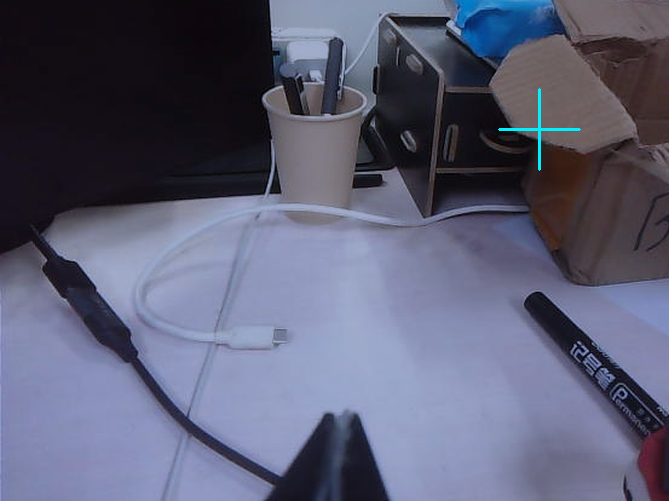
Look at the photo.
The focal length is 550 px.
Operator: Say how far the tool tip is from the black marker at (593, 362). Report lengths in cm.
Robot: 23.9 centimeters
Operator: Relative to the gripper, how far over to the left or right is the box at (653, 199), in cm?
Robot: 16.4 centimeters right
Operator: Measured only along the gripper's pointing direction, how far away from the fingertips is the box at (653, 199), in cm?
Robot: 23.6 centimeters
